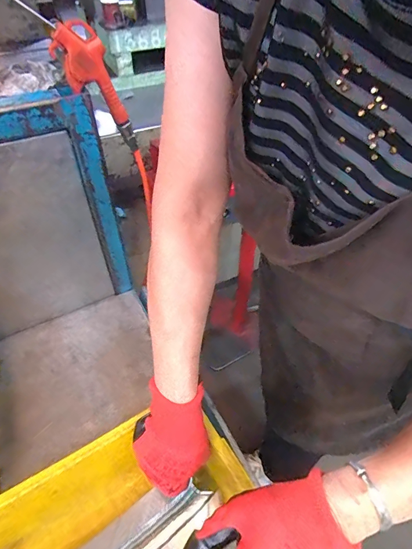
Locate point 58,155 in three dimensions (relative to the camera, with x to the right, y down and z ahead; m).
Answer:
(-0.212, -0.171, 0.491)

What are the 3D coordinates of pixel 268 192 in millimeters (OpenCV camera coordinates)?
(50, -65, 272)

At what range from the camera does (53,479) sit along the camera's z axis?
1.294ft

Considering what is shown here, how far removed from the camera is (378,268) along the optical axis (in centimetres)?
23.6

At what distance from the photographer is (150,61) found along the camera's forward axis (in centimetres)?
86.5

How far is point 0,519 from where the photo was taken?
0.382 metres

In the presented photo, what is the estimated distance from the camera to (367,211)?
20.7 centimetres

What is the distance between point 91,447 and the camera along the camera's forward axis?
40.6 centimetres

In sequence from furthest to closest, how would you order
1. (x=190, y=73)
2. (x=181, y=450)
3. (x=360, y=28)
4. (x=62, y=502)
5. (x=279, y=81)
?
(x=62, y=502), (x=181, y=450), (x=190, y=73), (x=279, y=81), (x=360, y=28)

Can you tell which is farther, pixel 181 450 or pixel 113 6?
pixel 113 6

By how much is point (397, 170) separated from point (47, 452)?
1.861 feet

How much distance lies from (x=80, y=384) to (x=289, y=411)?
0.367 meters

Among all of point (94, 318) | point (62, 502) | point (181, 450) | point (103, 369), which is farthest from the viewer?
point (94, 318)

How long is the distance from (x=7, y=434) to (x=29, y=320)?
8.03 inches

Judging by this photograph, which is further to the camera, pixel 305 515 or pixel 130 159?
pixel 130 159

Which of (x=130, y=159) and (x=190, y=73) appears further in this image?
(x=130, y=159)

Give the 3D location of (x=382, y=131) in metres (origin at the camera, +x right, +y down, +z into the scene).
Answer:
(0.093, -0.076, 0.181)

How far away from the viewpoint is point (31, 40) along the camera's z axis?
122.7 centimetres

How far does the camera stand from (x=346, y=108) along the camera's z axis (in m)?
0.188

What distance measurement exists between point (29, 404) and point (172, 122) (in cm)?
51.6

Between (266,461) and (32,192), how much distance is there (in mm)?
951

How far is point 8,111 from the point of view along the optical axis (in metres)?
0.425

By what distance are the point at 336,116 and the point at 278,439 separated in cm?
105.4
